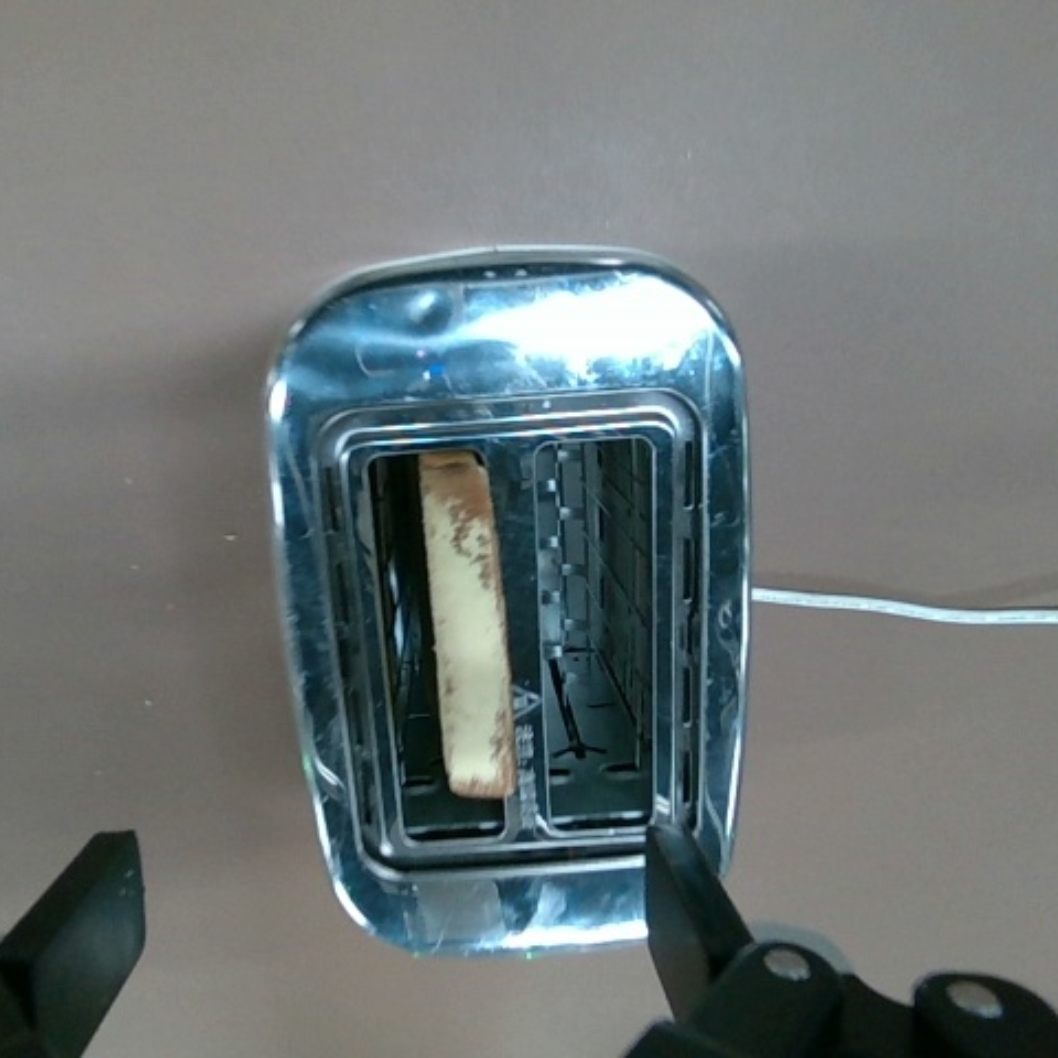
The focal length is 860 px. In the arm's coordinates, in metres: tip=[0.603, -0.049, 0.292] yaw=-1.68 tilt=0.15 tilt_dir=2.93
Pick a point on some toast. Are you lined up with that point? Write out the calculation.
Toast: pixel (468, 653)
Going straight down, the gripper lands at: (421, 591)
Offset right in the picture ≈ 0.016 m
Offset up in the picture ≈ -0.011 m
Picture right, in the arm's axes = (cos(yaw), sin(yaw)) = (cos(-1.68), sin(-1.68)) = (-0.109, -0.994)
Picture up, in the arm's axes = (-sin(yaw), cos(yaw)) = (0.994, -0.109)
Move = offset right · picture right + offset up · picture up = 0.016 · (-0.109, -0.994) + (-0.011) · (0.994, -0.109) = (-0.013, -0.015) m
Target = tip + move = (0.603, -0.049) + (-0.013, -0.015) = (0.590, -0.064) m
Length of the move = √((-0.013)² + (-0.015)²) = 0.01985 m
Lined up (within 0.02 m)? 0.01985 < 0.02, so yes
